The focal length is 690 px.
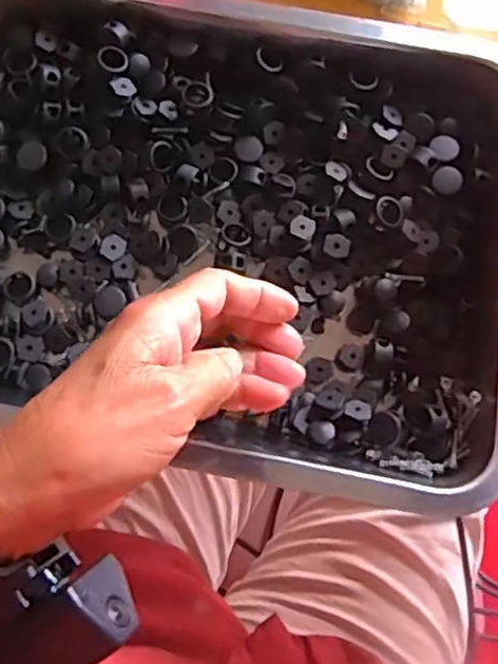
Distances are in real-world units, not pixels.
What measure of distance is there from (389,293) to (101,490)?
0.614ft

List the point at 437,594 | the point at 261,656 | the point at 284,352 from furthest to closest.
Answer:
the point at 437,594
the point at 261,656
the point at 284,352

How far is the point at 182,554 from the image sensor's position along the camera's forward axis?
501 mm

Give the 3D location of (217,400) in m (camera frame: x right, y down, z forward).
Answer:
(-0.012, 0.026, 0.272)

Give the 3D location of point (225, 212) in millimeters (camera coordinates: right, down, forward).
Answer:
(-13, -65, 368)

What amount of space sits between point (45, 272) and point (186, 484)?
0.708ft

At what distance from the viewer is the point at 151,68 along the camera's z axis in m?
0.359

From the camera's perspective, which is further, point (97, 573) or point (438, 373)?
point (438, 373)

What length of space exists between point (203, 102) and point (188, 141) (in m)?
0.022

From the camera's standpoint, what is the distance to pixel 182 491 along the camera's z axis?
0.507 metres

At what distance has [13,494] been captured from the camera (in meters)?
0.234

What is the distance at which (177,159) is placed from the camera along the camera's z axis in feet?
1.192

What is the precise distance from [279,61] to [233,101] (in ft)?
0.107

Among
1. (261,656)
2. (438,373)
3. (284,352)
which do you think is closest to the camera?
(284,352)

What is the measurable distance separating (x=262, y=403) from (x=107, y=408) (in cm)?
8.5

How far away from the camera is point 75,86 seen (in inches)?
13.99

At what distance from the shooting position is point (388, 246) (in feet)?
1.188

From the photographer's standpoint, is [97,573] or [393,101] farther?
[393,101]

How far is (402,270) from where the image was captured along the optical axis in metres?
0.364

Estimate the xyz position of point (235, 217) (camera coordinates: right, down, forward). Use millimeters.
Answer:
(-7, -63, 369)

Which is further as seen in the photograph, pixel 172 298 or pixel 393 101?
pixel 393 101

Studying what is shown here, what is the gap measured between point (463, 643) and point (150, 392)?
38.7 centimetres

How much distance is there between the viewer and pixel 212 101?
14.05 inches
